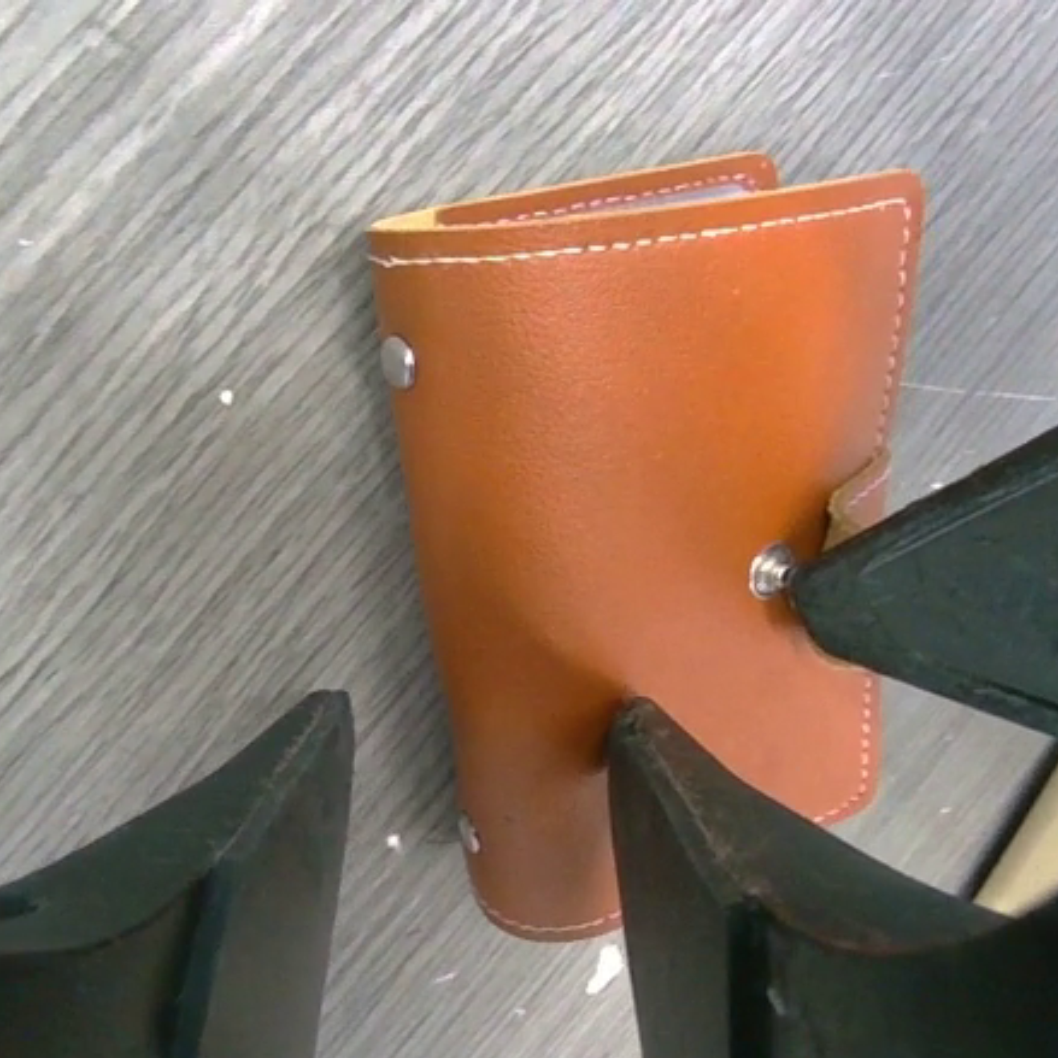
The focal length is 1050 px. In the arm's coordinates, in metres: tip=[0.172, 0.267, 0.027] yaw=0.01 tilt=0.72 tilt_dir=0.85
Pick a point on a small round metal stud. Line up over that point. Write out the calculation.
Small round metal stud: pixel (396, 355)
Spot straight below the gripper: (472, 717)
Offset right in the picture ~ -0.009 m
Offset up in the picture ~ 0.052 m
Picture right, in the arm's axes = (cos(yaw), sin(yaw)) = (cos(0.01), sin(0.01)) = (1.000, 0.010)
Picture up, in the arm's axes = (-sin(yaw), cos(yaw)) = (-0.010, 1.000)
Move = offset right * picture right + offset up * picture up = -0.009 * (1.000, 0.010) + 0.052 * (-0.010, 1.000) = (-0.010, 0.052) m
Goal = tip + move = (0.172, 0.267) + (-0.010, 0.052) = (0.162, 0.319) m
Distance to move = sqrt((-0.010)**2 + 0.052**2) = 0.053 m
Lined up already (within 0.02 m)? 0.053 >= 0.02, so no
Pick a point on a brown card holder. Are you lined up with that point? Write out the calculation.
Brown card holder: pixel (644, 324)
Spot straight below the gripper: (472, 717)
Offset right in the picture ~ 0.016 m
Offset up in the picture ~ 0.056 m
Picture right, in the arm's axes = (cos(yaw), sin(yaw)) = (cos(0.01), sin(0.01)) = (1.000, 0.010)
Picture up, in the arm's axes = (-sin(yaw), cos(yaw)) = (-0.010, 1.000)
Move = offset right * picture right + offset up * picture up = 0.016 * (1.000, 0.010) + 0.056 * (-0.010, 1.000) = (0.015, 0.056) m
Goal = tip + move = (0.172, 0.267) + (0.015, 0.056) = (0.187, 0.323) m
Distance to move = sqrt(0.015**2 + 0.056**2) = 0.058 m
Lined up (within 0.02 m)? 0.058 >= 0.02, so no
